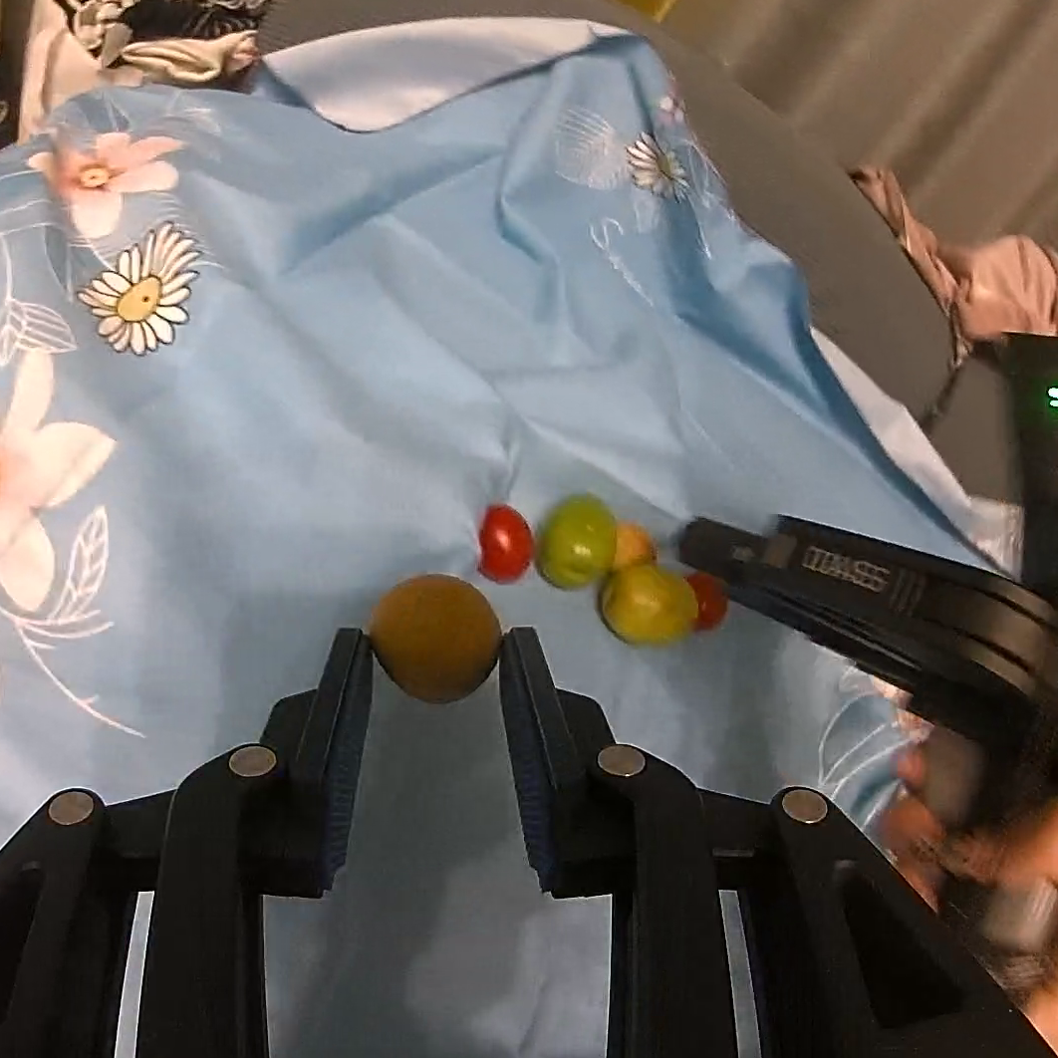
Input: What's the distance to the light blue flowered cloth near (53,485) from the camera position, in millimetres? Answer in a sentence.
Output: Measured from the camera, the light blue flowered cloth near (53,485) is 175 millimeters away.
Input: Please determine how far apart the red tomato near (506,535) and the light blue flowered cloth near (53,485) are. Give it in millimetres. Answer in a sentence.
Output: The red tomato near (506,535) and the light blue flowered cloth near (53,485) are 165 millimeters apart.
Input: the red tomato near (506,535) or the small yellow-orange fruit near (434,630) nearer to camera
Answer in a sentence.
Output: Measured from the camera, the closer of the red tomato near (506,535) and the small yellow-orange fruit near (434,630) is the small yellow-orange fruit.
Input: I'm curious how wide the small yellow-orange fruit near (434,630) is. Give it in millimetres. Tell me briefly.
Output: The small yellow-orange fruit near (434,630) is roughly 24 millimeters across.
